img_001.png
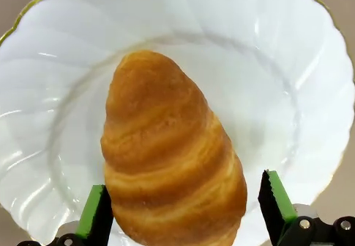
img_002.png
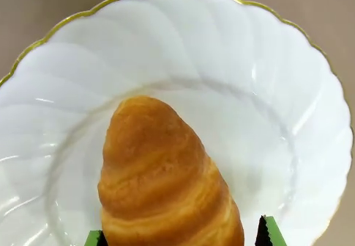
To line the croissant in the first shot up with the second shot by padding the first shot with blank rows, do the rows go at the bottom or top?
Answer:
Top
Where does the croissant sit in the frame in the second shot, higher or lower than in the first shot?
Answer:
Lower
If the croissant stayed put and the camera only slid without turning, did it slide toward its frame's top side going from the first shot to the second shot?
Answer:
Yes
